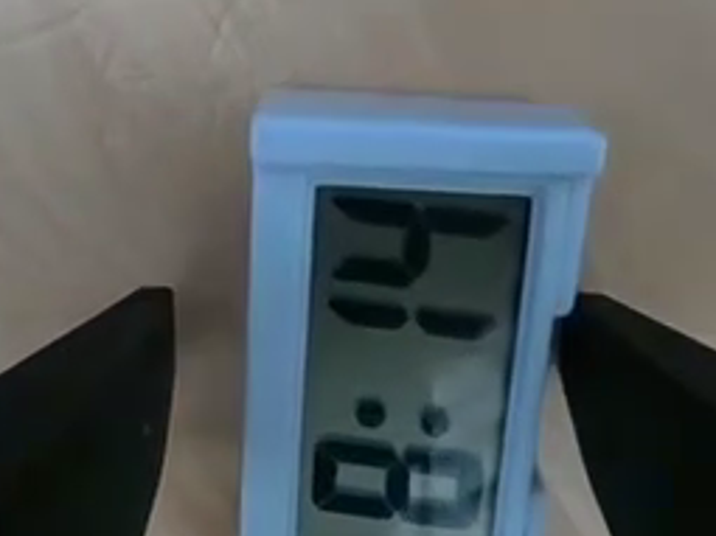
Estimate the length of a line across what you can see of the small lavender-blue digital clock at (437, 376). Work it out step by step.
Real span ≈ 3.4 cm
Edge pixels: (247, 366), (547, 382)
Apparent span = √((547 − 247)² + (382 − 366)²) = 300 px
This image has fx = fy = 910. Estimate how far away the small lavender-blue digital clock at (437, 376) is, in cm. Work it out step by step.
Depth = focal length × real span / apparent span = 910 × 3.4 / 300 = 10.3 cm
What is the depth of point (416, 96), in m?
0.111
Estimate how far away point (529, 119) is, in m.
0.101
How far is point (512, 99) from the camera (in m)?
0.111
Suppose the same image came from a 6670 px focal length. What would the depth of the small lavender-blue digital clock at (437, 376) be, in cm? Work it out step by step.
Depth = focal length × real span / apparent span = 6670 × 3.4 / 300 = 75.6 cm
